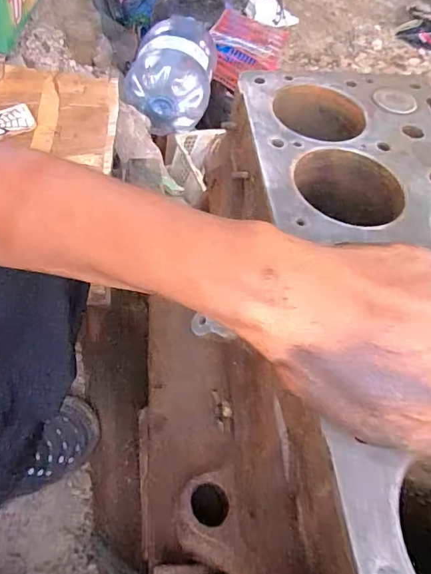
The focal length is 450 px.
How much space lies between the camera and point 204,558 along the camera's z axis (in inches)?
17.52

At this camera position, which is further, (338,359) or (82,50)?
(82,50)

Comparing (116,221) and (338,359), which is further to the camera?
(116,221)

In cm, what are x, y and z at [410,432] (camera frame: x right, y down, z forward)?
(7.9, 5.8, 23.0)

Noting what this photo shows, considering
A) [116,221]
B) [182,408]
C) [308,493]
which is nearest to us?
[116,221]

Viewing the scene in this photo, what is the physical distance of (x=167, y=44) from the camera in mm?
1136

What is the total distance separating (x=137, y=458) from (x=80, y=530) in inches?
4.37

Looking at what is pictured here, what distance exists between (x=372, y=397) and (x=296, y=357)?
33mm

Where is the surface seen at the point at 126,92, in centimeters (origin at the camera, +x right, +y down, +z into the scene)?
(-24.1, -53.5, 114.9)

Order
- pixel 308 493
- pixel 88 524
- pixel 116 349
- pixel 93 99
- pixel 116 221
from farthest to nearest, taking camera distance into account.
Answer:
pixel 93 99 > pixel 116 349 > pixel 88 524 > pixel 308 493 > pixel 116 221

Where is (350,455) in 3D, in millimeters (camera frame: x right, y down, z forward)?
(61, 76, 255)

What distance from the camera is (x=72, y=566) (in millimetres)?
639

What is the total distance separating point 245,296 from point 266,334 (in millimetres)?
20

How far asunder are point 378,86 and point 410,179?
117mm

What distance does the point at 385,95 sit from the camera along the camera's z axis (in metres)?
0.416

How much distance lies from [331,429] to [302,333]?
0.198ft

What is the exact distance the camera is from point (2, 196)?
0.258m

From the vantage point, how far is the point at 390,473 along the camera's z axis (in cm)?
25.3

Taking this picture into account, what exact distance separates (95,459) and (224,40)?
1289 mm

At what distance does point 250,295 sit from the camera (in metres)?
0.223

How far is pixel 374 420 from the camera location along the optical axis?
232 mm

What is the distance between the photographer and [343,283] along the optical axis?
231 millimetres

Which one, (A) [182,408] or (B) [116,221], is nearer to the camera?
(B) [116,221]
